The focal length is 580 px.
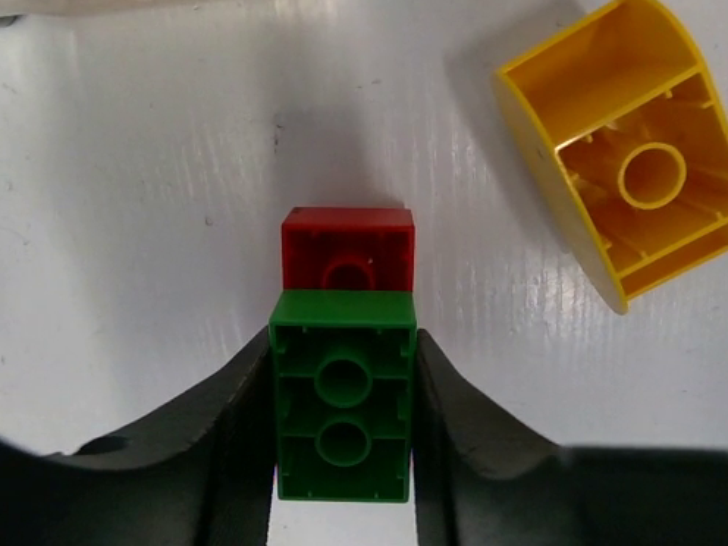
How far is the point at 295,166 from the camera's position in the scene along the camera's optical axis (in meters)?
0.154

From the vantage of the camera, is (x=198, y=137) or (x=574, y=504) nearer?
(x=574, y=504)

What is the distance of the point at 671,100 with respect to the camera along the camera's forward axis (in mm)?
111

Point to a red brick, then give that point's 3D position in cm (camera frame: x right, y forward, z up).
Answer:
[348, 250], at (-0.4, 13.8, 0.5)

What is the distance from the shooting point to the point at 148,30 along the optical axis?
0.470 ft

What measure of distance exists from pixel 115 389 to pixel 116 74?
0.094m

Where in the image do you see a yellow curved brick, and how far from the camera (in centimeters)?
(633, 172), 11.9 centimeters

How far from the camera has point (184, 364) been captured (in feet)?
0.575

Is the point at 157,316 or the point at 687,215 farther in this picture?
the point at 157,316

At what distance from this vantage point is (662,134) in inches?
4.65

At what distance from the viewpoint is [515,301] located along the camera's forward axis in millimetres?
165

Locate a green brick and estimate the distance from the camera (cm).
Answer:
[344, 413], 12.5 cm

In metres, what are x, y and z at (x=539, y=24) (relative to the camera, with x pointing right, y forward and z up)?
(0.043, 0.140, 0.061)

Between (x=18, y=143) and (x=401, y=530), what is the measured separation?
6.56 inches

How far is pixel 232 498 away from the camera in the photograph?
3.53 inches

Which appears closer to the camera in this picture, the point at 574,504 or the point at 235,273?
the point at 574,504

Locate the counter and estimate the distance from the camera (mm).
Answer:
[96,209], 160 mm

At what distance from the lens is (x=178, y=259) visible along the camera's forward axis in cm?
16.4

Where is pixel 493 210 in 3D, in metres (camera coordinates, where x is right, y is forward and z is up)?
(0.035, 0.156, 0.017)

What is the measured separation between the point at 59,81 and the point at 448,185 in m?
0.105
